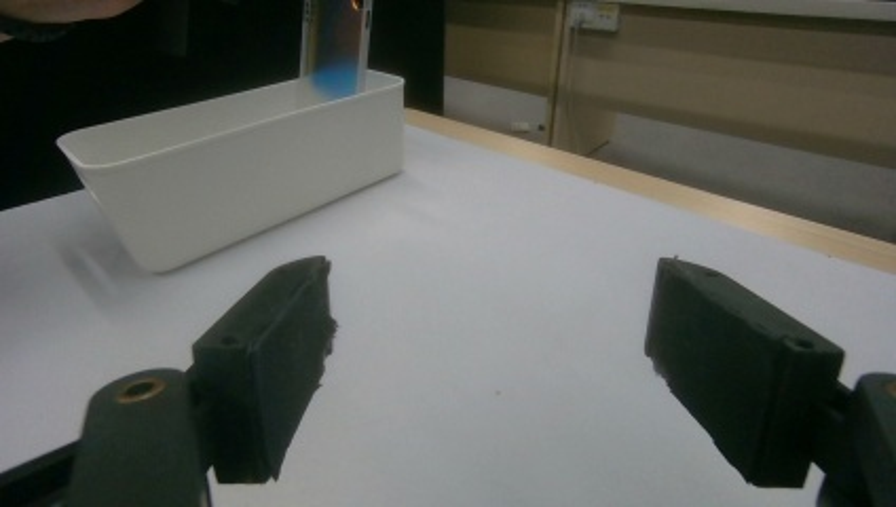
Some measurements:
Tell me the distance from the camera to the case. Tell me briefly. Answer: Somewhere near 428 millimetres.
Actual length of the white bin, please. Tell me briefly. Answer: Somewhere around 259 millimetres.
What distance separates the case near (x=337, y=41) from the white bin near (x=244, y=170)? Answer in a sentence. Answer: They're about 161 millimetres apart.
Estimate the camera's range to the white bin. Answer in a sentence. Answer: It's 357 millimetres away.
